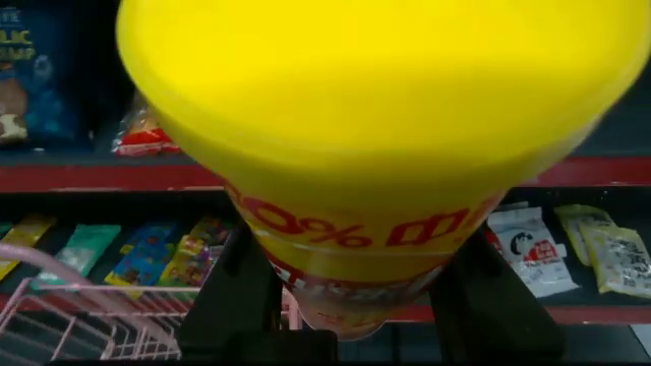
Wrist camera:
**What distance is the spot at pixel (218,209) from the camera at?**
Approx. 38.2 inches.

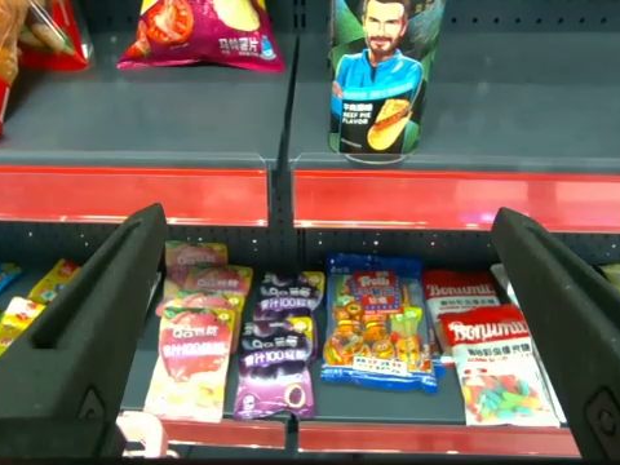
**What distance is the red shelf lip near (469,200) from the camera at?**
Approx. 11.1 inches.

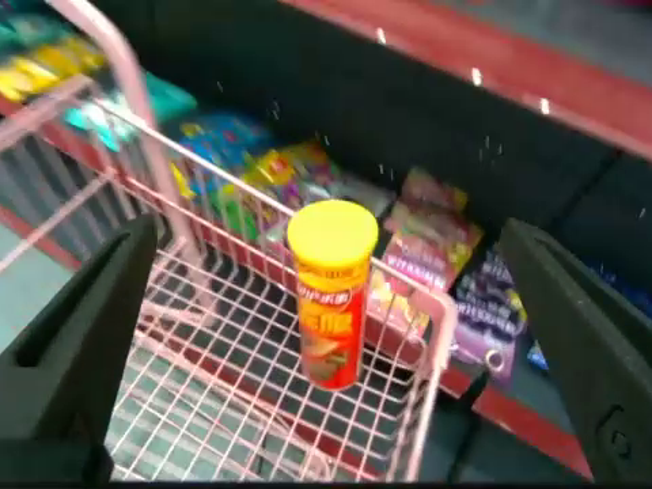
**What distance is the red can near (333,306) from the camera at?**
Approx. 14.4 inches.

